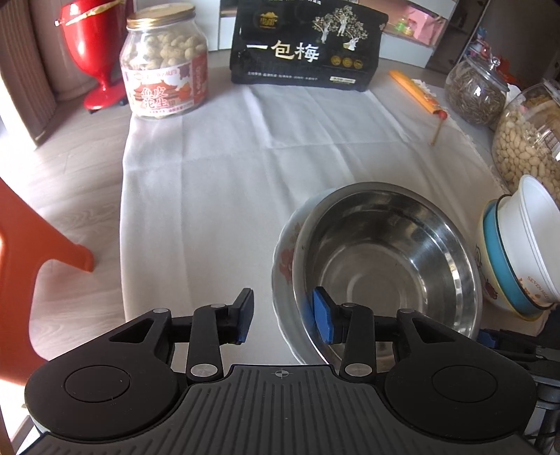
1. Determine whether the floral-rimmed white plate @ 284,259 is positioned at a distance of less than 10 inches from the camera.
yes
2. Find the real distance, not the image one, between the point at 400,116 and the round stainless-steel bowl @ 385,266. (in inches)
12.6
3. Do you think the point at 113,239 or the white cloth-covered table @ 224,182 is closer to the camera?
white cloth-covered table @ 224,182
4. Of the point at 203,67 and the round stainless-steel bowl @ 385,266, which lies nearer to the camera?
round stainless-steel bowl @ 385,266
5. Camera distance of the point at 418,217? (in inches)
7.6
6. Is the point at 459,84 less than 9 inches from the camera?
no
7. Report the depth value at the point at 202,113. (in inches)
12.5
